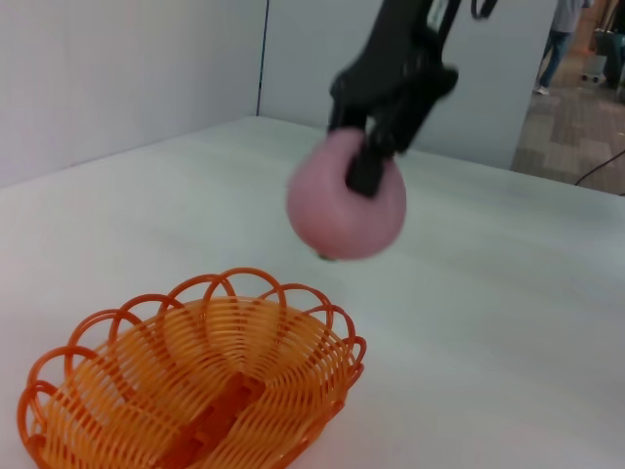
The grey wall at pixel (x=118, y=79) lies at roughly 57.9 centimetres from the camera.
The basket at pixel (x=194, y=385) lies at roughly 28.0 centimetres from the camera.
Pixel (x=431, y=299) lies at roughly 41.6 centimetres from the camera.
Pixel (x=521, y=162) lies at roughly 253.9 centimetres from the camera.
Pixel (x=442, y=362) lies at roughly 34.8 centimetres from the camera.
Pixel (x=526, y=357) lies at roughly 36.5 centimetres from the camera.
